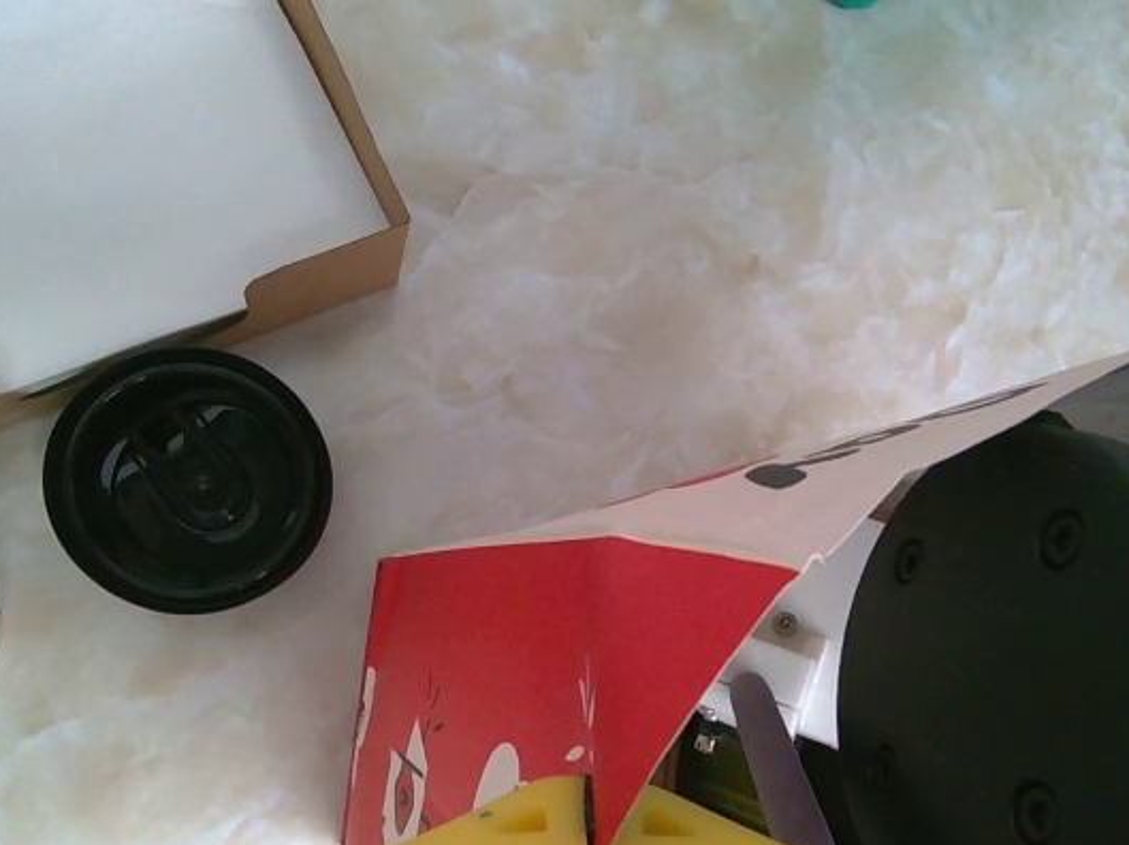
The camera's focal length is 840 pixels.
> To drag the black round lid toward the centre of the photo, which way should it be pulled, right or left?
right
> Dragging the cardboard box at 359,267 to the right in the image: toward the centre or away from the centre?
toward the centre
